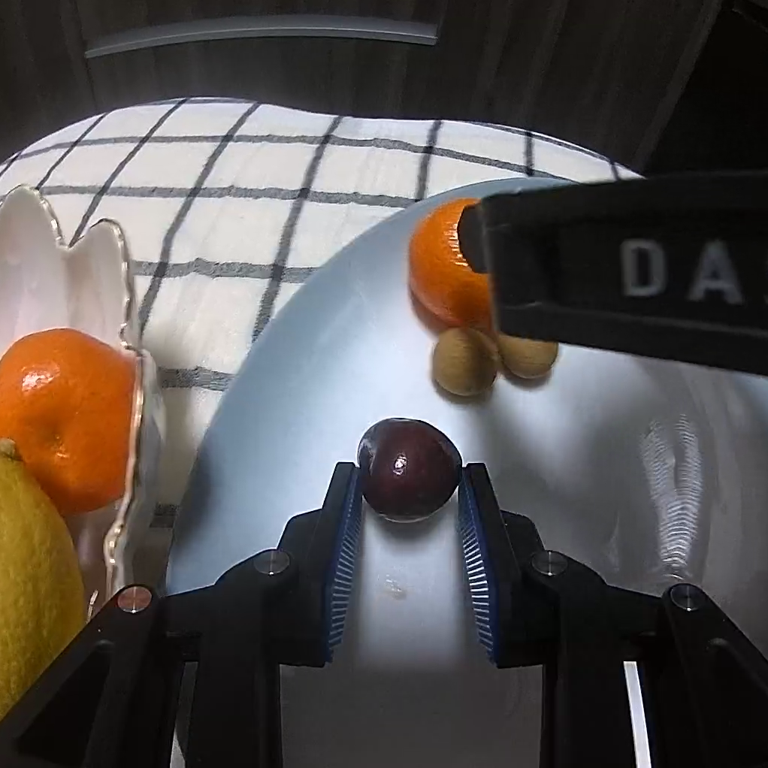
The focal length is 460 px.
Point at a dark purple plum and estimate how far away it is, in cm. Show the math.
Position in the image: (409, 468)
Opposite edges: (400, 522), (416, 419)
Apparent size = sqrt((416 - 400)^2 + (522 - 419)^2) = 104 px
Actual size ≈ 2.7 cm
Distance from the camera = focal length * actual size / apparent size = 460 * 2.7 / 104 = 11.9 cm
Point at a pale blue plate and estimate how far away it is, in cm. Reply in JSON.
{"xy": [678, 527], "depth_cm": 14.3}
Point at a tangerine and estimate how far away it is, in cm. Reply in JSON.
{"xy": [58, 418], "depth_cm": 7.8}
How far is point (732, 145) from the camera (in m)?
0.47
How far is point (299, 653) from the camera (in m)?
0.06
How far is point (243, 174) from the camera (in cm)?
22.3
